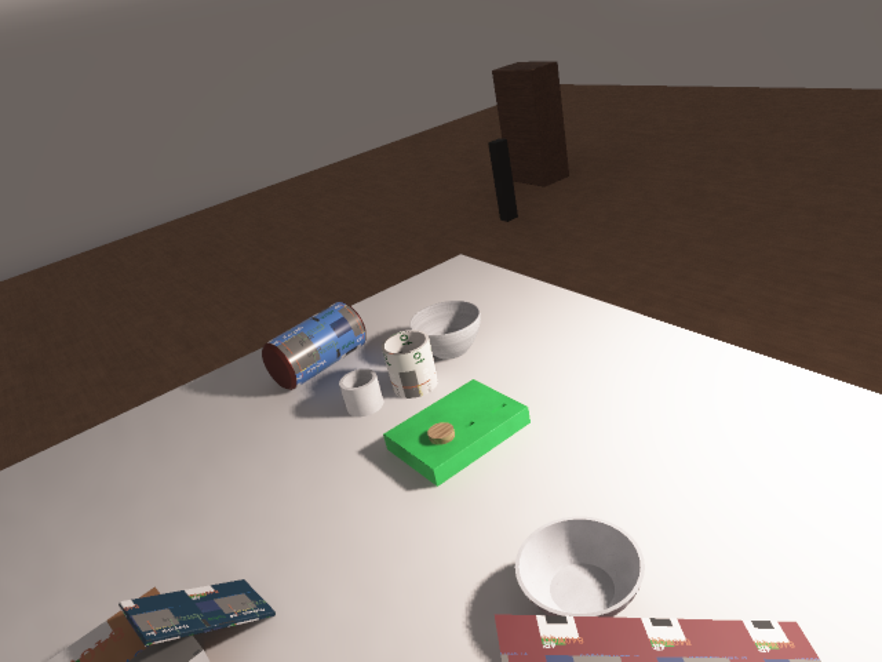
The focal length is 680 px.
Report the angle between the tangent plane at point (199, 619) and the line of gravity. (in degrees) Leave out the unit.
57
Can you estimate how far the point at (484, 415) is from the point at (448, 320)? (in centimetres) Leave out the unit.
21.7
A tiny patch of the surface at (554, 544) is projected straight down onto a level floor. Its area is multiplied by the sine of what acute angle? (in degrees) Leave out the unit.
33
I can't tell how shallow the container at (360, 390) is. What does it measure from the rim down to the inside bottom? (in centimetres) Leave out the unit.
3.3
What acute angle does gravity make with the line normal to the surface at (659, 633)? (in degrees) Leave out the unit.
17
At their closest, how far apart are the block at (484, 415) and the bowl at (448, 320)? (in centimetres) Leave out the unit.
6.8
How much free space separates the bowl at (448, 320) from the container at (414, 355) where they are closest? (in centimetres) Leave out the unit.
1.0
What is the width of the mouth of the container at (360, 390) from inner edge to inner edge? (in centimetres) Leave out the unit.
3.4
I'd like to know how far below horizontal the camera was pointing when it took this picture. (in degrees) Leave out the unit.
28
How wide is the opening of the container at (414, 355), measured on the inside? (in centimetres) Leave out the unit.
4.8
